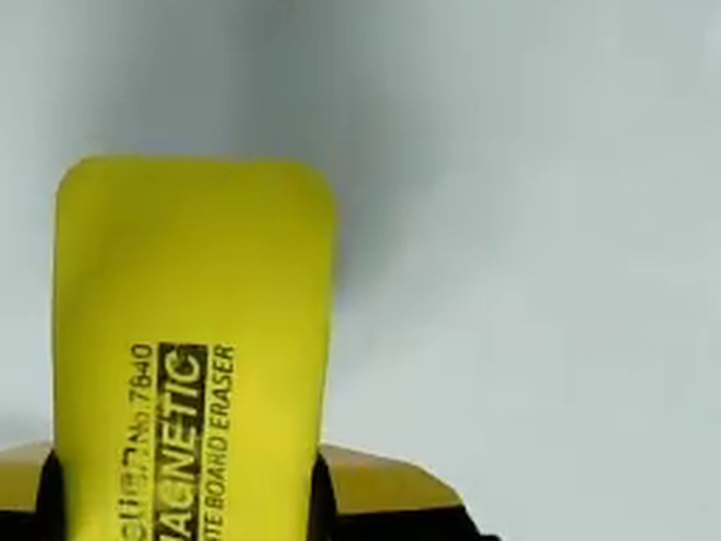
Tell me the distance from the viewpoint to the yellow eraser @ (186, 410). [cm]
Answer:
Roughly 8.7 centimetres
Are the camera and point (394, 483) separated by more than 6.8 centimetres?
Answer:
Yes
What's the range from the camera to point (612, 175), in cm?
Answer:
Roughly 20.2 centimetres
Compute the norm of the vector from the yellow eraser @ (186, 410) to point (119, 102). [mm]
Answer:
Roughly 110 millimetres
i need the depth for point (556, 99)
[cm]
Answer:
Roughly 19.3 centimetres
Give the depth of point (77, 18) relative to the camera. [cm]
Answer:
Roughly 15.1 centimetres
